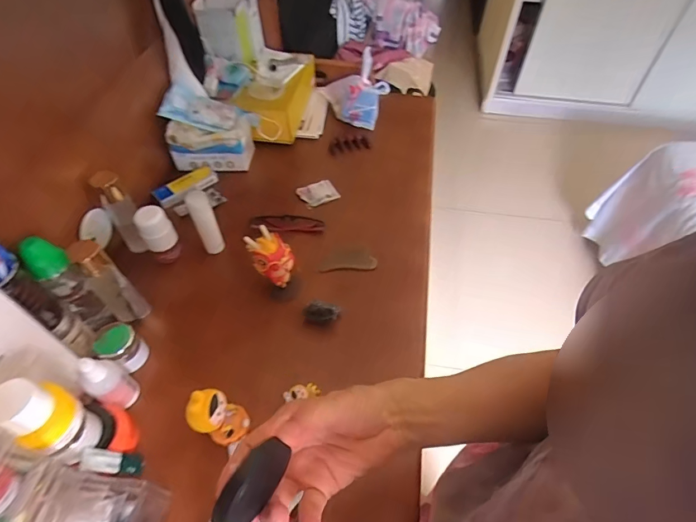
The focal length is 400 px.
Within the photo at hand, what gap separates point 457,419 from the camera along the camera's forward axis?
34.5cm

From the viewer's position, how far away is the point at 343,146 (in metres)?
0.94

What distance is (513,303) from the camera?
1901mm

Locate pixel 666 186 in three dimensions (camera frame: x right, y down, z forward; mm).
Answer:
(1042, -242, 1323)

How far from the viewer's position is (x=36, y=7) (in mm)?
592

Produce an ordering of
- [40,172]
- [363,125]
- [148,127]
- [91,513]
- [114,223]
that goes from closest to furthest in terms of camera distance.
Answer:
[91,513] < [40,172] < [114,223] < [148,127] < [363,125]

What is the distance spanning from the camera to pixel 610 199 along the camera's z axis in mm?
1566

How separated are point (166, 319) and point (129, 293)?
0.07 metres

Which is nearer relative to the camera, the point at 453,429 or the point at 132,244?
the point at 453,429

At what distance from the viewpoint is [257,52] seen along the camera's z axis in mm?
1016

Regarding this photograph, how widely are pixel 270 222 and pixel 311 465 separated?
1.802ft

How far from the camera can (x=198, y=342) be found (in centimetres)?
64.4

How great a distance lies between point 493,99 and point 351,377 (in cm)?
231.7

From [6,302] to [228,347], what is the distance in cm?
29.2

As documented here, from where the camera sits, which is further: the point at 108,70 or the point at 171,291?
the point at 108,70

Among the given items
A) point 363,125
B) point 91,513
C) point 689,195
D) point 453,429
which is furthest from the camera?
point 689,195

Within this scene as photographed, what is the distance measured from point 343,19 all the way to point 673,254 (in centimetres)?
152.0

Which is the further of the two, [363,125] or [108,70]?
[363,125]

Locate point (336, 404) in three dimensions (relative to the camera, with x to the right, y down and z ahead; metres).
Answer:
(-0.008, 0.099, 0.278)

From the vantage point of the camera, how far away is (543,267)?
5.942 ft

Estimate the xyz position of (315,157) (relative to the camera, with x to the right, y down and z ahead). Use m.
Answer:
(-0.077, -0.244, 0.951)

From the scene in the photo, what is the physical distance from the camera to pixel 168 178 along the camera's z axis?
2.969 feet

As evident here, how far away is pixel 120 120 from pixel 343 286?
525mm
